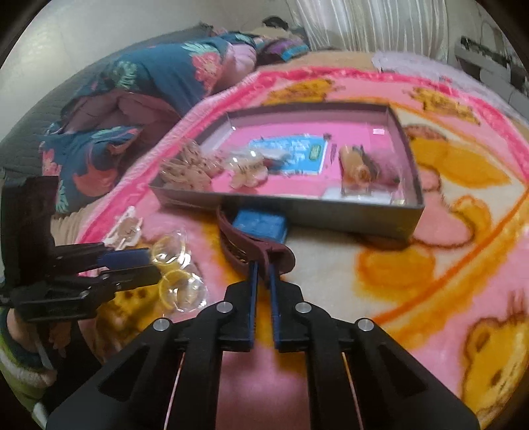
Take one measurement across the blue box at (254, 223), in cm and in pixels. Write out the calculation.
Real span ≈ 4.5 cm
Edges: (235, 219), (287, 230)
Apparent span = √((287 − 235)² + (230 − 219)²) = 53 px
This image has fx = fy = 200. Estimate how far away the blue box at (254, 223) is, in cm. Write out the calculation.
Depth = focal length × real span ÷ apparent span = 200 × 4.5 ÷ 53 = 17.0 cm
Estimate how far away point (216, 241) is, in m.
0.192
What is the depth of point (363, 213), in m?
0.137
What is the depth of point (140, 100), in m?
0.452
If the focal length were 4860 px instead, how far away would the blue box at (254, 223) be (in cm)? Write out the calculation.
Depth = focal length × real span ÷ apparent span = 4860 × 4.5 ÷ 53 = 412.6 cm
